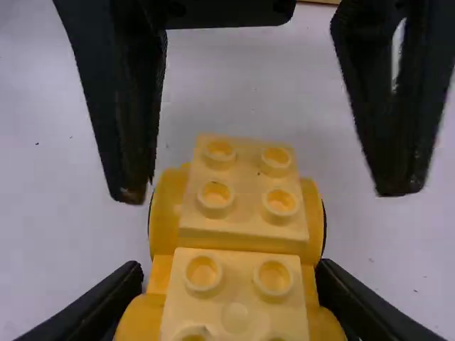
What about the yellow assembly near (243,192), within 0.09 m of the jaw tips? yes
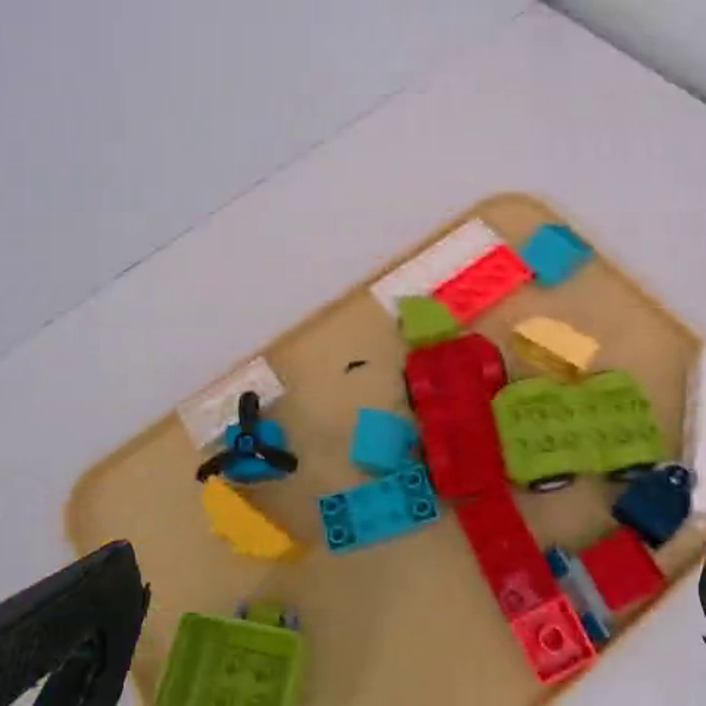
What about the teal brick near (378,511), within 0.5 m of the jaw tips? yes
